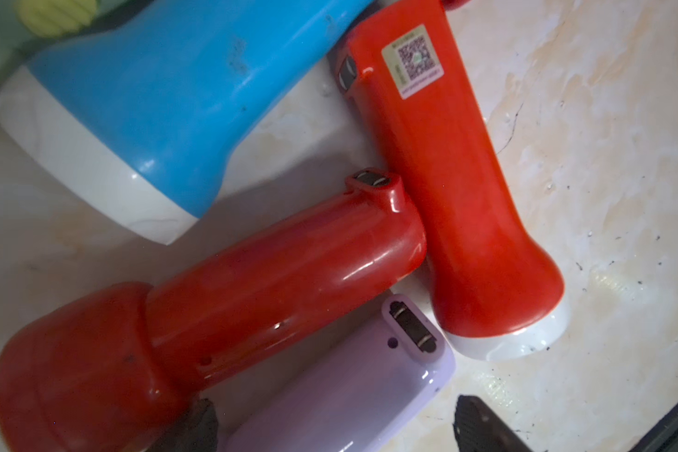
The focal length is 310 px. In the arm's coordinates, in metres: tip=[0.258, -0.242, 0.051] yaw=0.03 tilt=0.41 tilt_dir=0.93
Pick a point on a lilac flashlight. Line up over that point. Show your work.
Lilac flashlight: at (317, 439)
Spot straight below the gripper: (328, 405)
Gap right in the picture ≈ -0.003 m
Gap up in the picture ≈ -0.010 m
Picture right, in the arm's axes = (cos(yaw), sin(yaw)) = (cos(0.03), sin(0.03)) = (1.000, 0.030)
Picture up, in the arm's axes = (-sin(yaw), cos(yaw)) = (-0.030, 1.000)
Move = gap right * picture right + gap up * picture up = -0.003 * (1.000, 0.030) + (-0.010) * (-0.030, 1.000) = (-0.003, -0.010) m
Target = tip + move = (0.258, -0.242) + (-0.003, -0.010) = (0.255, -0.252) m
Distance to move = sqrt((-0.003)^2 + (-0.010)^2) = 0.010 m
Lined up before the move (within 0.02 m)? 0.010 < 0.02, so yes
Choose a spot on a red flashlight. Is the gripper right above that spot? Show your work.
Red flashlight: at (155, 344)
Spot straight below the gripper: (328, 405)
Gap right in the picture ≈ -0.048 m
Gap up in the picture ≈ 0.027 m
Picture right, in the arm's axes = (cos(yaw), sin(yaw)) = (cos(0.03), sin(0.03)) = (1.000, 0.030)
Picture up, in the arm's axes = (-sin(yaw), cos(yaw)) = (-0.030, 1.000)
Move = gap right * picture right + gap up * picture up = -0.048 * (1.000, 0.030) + 0.027 * (-0.030, 1.000) = (-0.049, 0.026) m
Target = tip + move = (0.258, -0.242) + (-0.049, 0.026) = (0.209, -0.216) m
Distance to move = sqrt((-0.049)^2 + 0.026^2) = 0.055 m
Lined up (within 0.02 m)? 0.055 >= 0.02, so no
